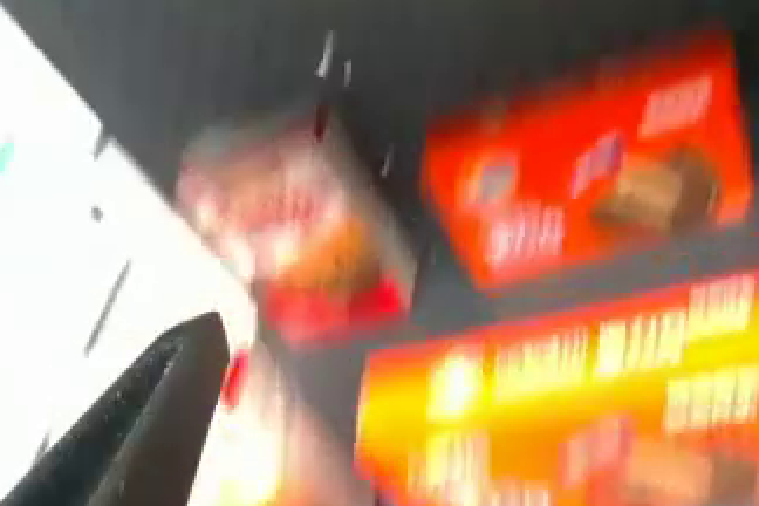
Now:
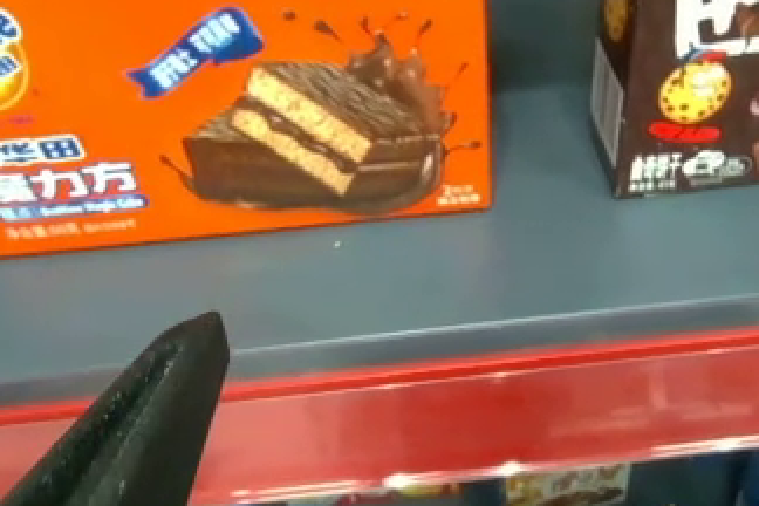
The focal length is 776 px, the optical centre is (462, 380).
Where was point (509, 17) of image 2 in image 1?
out of view
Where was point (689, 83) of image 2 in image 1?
out of view
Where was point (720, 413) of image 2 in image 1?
out of view
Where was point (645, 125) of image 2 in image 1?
out of view
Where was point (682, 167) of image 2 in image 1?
out of view
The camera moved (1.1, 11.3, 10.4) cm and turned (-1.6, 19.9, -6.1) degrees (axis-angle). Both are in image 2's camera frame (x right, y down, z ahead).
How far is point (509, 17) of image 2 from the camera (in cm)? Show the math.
In image 1: out of view, so can't triangulate
Depth by eye ≈ 33.5 cm
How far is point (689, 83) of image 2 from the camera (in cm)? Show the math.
In image 1: out of view, so can't triangulate
Depth by eye ≈ 23.1 cm
